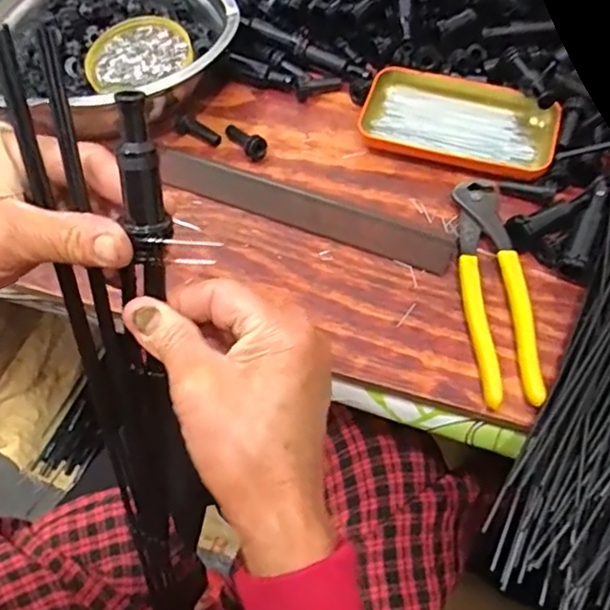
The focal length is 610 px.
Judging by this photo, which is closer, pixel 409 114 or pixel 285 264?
pixel 285 264

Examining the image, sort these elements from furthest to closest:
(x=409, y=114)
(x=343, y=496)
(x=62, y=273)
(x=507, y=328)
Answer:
(x=409, y=114)
(x=343, y=496)
(x=507, y=328)
(x=62, y=273)

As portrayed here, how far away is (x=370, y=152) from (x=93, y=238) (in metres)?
0.269

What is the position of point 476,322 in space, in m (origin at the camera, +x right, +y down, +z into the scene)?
(0.113, 0.011, 0.402)

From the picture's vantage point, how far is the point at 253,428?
0.822ft

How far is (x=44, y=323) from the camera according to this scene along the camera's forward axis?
46.91 inches

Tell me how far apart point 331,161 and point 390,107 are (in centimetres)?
7.1

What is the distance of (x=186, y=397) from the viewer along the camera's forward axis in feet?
0.851

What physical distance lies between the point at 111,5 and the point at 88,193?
1.030 ft

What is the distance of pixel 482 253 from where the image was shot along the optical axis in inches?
16.89

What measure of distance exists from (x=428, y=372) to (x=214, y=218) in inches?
7.68

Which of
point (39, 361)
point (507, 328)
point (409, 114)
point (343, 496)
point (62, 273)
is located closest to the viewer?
point (62, 273)

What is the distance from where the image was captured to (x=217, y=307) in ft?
0.931

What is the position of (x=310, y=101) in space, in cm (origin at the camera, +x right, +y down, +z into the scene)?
(0.5, -17.0, 51.2)

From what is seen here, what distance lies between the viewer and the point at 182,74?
0.452 meters

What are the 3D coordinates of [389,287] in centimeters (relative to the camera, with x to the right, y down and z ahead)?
(5.8, -1.2, 42.4)

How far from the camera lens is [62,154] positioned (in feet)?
0.942

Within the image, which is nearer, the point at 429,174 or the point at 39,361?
the point at 429,174

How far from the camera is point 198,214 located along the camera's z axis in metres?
0.461

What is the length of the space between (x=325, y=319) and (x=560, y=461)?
0.386 metres

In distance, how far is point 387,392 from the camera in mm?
396

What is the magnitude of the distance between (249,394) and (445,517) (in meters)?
0.273

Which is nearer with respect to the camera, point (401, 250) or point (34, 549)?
point (401, 250)
